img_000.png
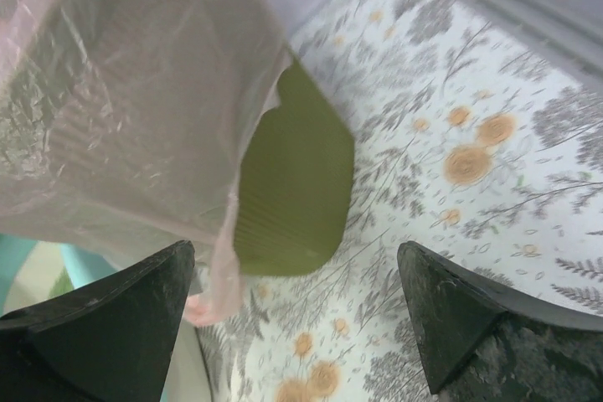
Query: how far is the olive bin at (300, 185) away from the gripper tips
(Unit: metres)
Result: approx. 0.169 metres
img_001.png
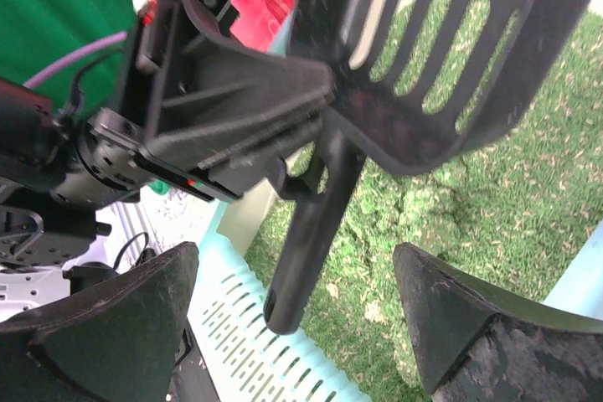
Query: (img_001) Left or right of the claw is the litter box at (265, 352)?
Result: left
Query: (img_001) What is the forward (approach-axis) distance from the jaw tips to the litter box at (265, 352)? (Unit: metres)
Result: approx. 0.017 metres
